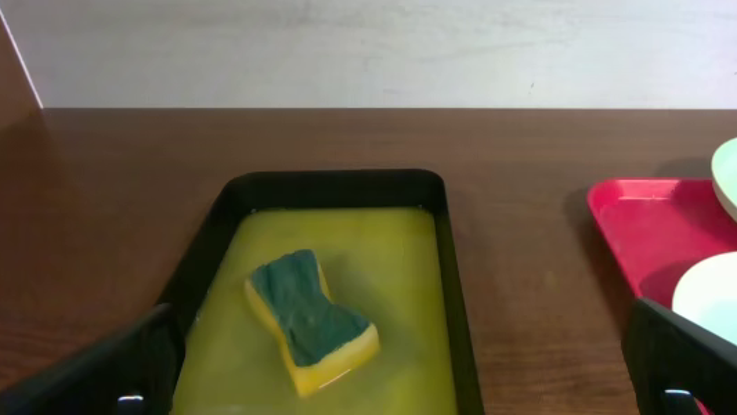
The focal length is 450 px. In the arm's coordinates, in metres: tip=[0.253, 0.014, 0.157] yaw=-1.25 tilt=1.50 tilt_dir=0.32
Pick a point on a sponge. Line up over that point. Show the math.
Sponge: pixel (327, 336)
Where the gripper would land: below the picture
Error right in the picture ≈ -0.048 m
Error up in the picture ≈ 0.113 m
Picture right, in the arm's axes = (cos(yaw), sin(yaw)) = (cos(-1.25), sin(-1.25)) = (0.315, -0.949)
Picture up, in the arm's axes = (-sin(yaw), cos(yaw)) = (0.949, 0.315)
Move = error right × picture right + error up × picture up = -0.048 × (0.315, -0.949) + 0.113 × (0.949, 0.315) = (0.092, 0.081) m
Target = tip + move = (0.253, 0.014) + (0.092, 0.081) = (0.345, 0.095) m
Distance to move = √(0.092² + 0.081²) = 0.123 m
Lined up already (within 0.02 m)? 0.123 ≥ 0.02, so no
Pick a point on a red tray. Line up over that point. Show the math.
Red tray: pixel (668, 227)
Where the gripper would land: below the picture
Error right in the picture ≈ 0.228 m
Error up in the picture ≈ 0.248 m
Picture right, in the arm's axes = (cos(yaw), sin(yaw)) = (cos(-1.25), sin(-1.25)) = (0.315, -0.949)
Picture up, in the arm's axes = (-sin(yaw), cos(yaw)) = (0.949, 0.315)
Move = error right × picture right + error up × picture up = 0.228 × (0.315, -0.949) + 0.248 × (0.949, 0.315) = (0.307, -0.138) m
Target = tip + move = (0.253, 0.014) + (0.307, -0.138) = (0.560, -0.124) m
Distance to move = √(0.307² + (-0.138)²) = 0.337 m
Lined up already (within 0.02 m)? 0.337 ≥ 0.02, so no
